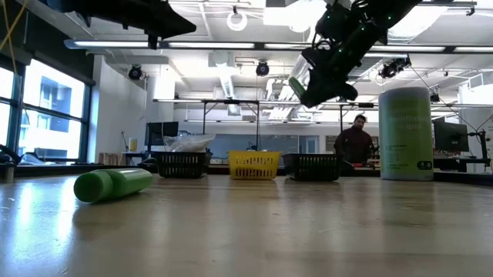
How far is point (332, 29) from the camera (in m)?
0.562
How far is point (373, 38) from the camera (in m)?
0.522
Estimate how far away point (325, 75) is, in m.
0.534
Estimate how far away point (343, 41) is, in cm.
54.6
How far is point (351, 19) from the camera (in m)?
0.550
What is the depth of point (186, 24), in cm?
54.2
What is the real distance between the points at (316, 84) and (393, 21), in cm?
19.7
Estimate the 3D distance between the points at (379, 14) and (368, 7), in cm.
2.6
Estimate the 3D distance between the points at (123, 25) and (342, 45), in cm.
45.9
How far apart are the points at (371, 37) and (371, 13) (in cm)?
4.8
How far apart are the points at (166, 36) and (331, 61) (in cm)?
36.6
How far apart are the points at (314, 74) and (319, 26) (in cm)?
13.1
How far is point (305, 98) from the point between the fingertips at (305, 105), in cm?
2.1
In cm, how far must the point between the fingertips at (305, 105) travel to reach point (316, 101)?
2.8
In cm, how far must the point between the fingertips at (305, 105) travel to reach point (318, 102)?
3.0
